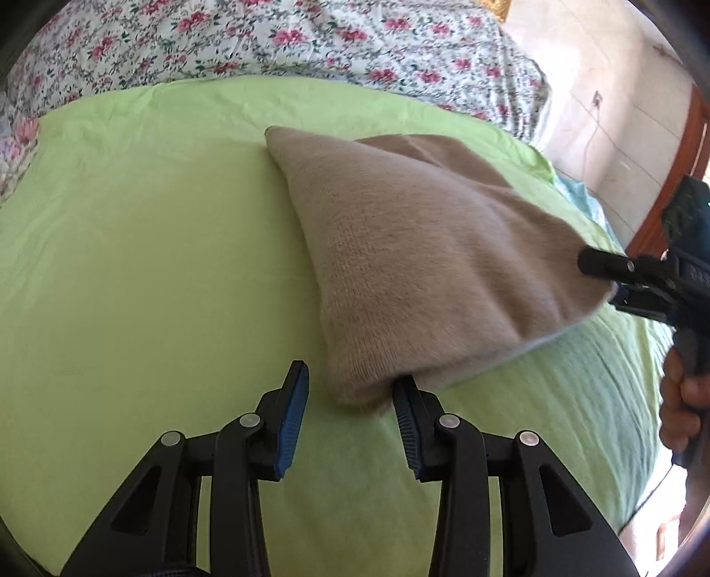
Ranking the spot at column 239, row 386 and the spot at column 222, row 316 by depth, the farther comes out as the spot at column 222, row 316.
The spot at column 250, row 374 has a depth from the camera of 12.3 cm.
From the lens, the spot at column 289, row 169 is about 20.7 cm away.
The straight-line distance between the spot at column 282, row 337 and the spot at column 542, row 343 is 17.3 cm.
The spot at column 542, row 343 is at a depth of 15.7 cm.
